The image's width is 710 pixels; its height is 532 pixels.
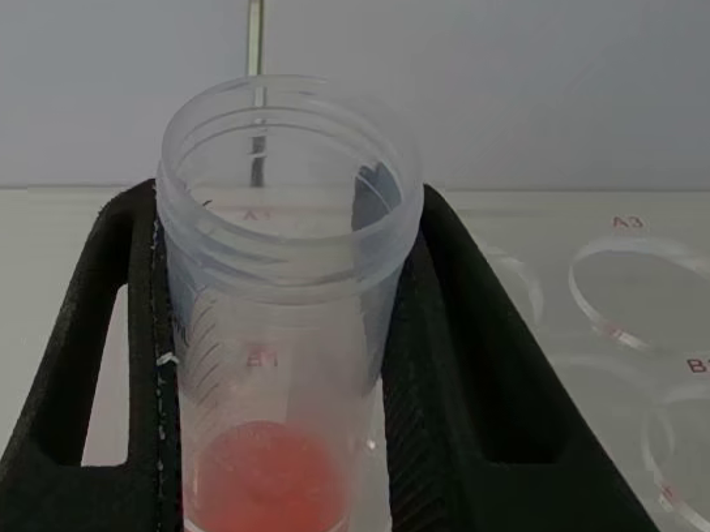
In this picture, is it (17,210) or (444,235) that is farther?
(17,210)

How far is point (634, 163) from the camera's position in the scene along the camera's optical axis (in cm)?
30.2

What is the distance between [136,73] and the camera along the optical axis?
251 millimetres

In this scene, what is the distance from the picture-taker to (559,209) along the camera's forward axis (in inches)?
11.58

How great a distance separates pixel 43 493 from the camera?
7.6 centimetres

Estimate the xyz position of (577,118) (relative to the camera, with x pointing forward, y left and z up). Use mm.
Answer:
(286, -69, 47)

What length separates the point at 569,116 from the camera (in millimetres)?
285

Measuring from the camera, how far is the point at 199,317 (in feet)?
0.349

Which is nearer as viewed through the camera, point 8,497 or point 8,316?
point 8,497

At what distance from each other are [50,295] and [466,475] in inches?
7.22

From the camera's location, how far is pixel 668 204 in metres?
0.305

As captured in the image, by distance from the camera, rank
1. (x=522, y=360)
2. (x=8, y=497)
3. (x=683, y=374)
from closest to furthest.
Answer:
(x=8, y=497), (x=522, y=360), (x=683, y=374)

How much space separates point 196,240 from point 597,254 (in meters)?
0.198

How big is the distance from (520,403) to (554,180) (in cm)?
21.4

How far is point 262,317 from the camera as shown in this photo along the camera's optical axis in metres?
0.104

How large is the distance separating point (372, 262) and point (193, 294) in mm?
22

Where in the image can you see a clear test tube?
[274,310]

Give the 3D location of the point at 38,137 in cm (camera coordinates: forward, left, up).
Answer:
(26.1, 10.2, 4.1)
